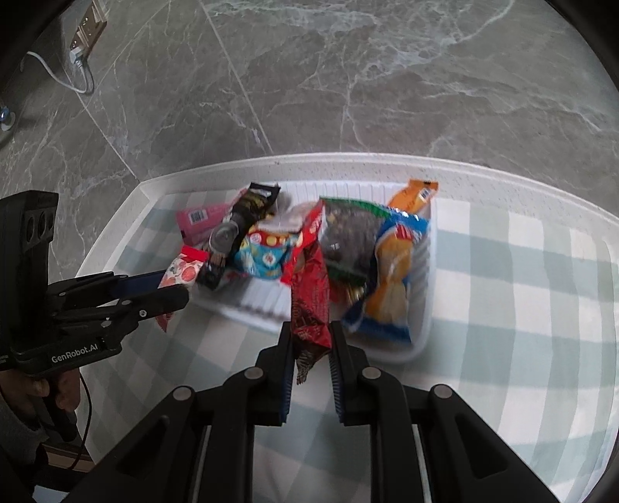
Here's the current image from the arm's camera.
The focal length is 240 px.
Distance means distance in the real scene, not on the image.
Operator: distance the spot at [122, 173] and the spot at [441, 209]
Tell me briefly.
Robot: Around 704 mm, point to point.
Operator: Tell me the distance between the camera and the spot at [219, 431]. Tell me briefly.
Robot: Maybe 49 mm.
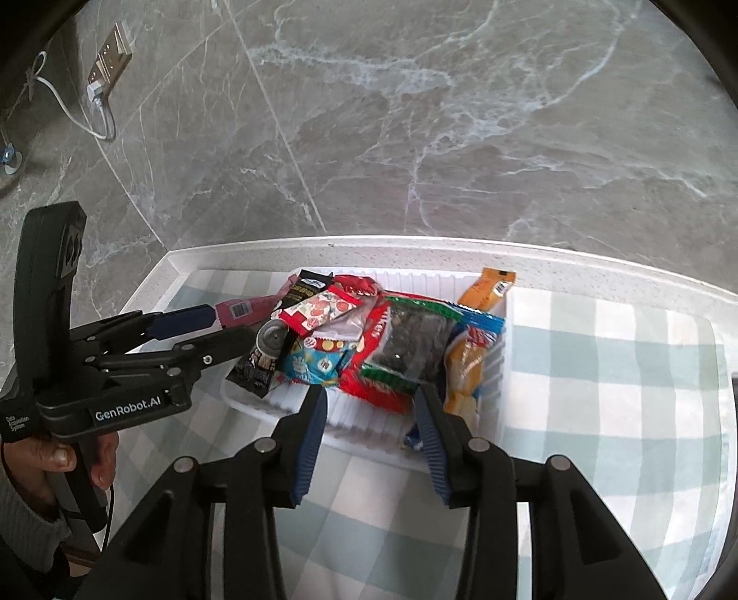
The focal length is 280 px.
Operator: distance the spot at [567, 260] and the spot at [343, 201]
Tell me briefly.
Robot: Around 242 mm, point to point.
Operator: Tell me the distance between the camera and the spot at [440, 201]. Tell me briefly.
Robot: Maybe 250 mm.
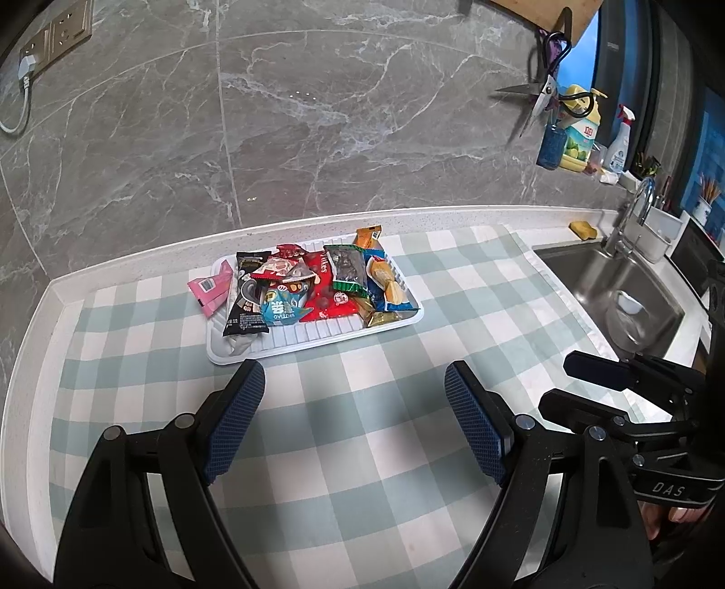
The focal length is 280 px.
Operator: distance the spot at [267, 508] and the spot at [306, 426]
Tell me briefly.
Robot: Around 101 mm, point to point.
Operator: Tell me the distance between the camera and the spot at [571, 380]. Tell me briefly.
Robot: Maybe 303 mm.
